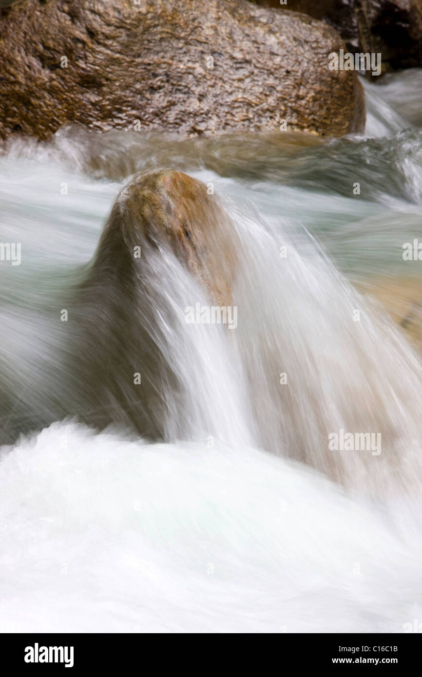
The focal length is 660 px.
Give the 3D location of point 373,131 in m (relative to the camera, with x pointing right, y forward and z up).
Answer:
(1.84, 7.45, 2.35)

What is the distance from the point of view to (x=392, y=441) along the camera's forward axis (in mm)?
2611

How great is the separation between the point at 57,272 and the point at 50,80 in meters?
2.74

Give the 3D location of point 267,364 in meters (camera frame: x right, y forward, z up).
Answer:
(0.24, 2.79, -0.11)

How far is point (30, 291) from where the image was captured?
3.30m

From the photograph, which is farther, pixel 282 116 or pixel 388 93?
pixel 388 93

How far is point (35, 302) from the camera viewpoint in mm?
3197

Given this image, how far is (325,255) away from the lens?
11.0ft

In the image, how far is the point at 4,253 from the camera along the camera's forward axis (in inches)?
144

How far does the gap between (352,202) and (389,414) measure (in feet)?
8.93

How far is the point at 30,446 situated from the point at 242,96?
438 centimetres

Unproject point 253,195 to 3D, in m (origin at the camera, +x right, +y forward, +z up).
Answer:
(0.32, 4.94, 1.08)

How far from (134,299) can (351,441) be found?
1068 millimetres

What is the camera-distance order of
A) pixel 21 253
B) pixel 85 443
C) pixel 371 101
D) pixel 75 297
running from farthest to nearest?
pixel 371 101
pixel 21 253
pixel 75 297
pixel 85 443

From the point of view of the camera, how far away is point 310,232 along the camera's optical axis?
3.98m

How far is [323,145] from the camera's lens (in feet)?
19.1

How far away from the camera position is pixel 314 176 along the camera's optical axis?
5.27 meters

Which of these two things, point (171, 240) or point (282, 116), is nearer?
point (171, 240)

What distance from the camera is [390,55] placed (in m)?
9.53

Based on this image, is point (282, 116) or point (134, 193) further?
point (282, 116)

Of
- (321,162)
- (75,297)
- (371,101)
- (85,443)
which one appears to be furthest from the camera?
(371,101)

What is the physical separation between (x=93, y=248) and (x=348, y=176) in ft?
7.71

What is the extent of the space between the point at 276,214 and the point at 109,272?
6.67ft
